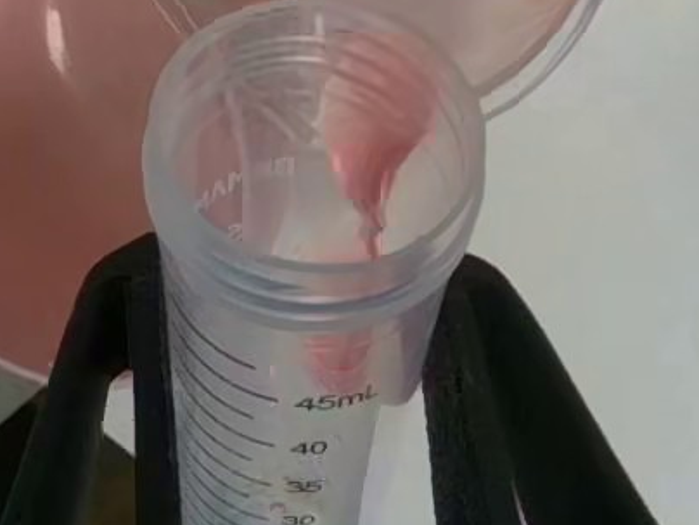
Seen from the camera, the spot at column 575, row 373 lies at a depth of 12.4 in.
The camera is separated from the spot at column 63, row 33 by 12.9 in.
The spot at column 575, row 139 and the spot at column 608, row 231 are 1.0 in apart.
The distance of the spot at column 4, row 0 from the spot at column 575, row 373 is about 7.6 in.
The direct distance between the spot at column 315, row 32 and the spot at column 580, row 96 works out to 6.8 in.
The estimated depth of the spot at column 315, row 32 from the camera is 4.5 in.
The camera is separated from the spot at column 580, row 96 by 10.8 in.
